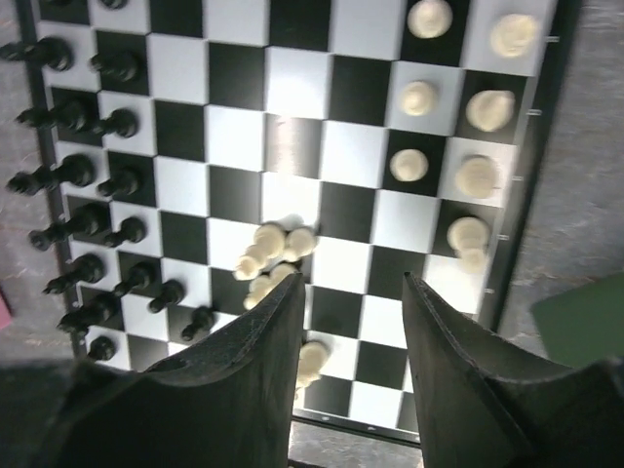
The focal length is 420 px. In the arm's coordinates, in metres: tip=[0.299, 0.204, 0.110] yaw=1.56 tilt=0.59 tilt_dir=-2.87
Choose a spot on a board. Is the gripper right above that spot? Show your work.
Board: pixel (260, 97)
Where the gripper would land: (381, 220)
Offset right in the picture ~ -0.063 m
Offset up in the picture ~ 0.063 m
Picture right, in the arm's axes = (cos(yaw), sin(yaw)) = (cos(1.56), sin(1.56)) = (0.011, 1.000)
Picture up, in the arm's axes = (-sin(yaw), cos(yaw)) = (-1.000, 0.011)
Move = offset right * picture right + offset up * picture up = -0.063 * (0.011, 1.000) + 0.063 * (-1.000, 0.011) = (-0.064, -0.062) m
New position = tip + move = (0.299, 0.204) + (-0.064, -0.062) = (0.235, 0.142) m
Length of the move = sqrt((-0.064)**2 + (-0.062)**2) = 0.089 m
Lined up (within 0.02 m)? 0.089 >= 0.02, so no
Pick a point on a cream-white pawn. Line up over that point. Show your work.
Cream-white pawn: pixel (300, 239)
Where the gripper would land: (381, 220)
Offset right in the picture ~ -0.044 m
Offset up in the picture ~ -0.010 m
Picture right, in the arm's axes = (cos(yaw), sin(yaw)) = (cos(1.56), sin(1.56)) = (0.011, 1.000)
Picture up, in the arm's axes = (-sin(yaw), cos(yaw)) = (-1.000, 0.011)
Move = offset right * picture right + offset up * picture up = -0.044 * (0.011, 1.000) + (-0.010) * (-1.000, 0.011) = (0.010, -0.044) m
New position = tip + move = (0.299, 0.204) + (0.010, -0.044) = (0.309, 0.160) m
Length of the move = sqrt(0.010**2 + (-0.044)**2) = 0.045 m
Lined up before the move (within 0.02 m)? 0.045 >= 0.02, so no
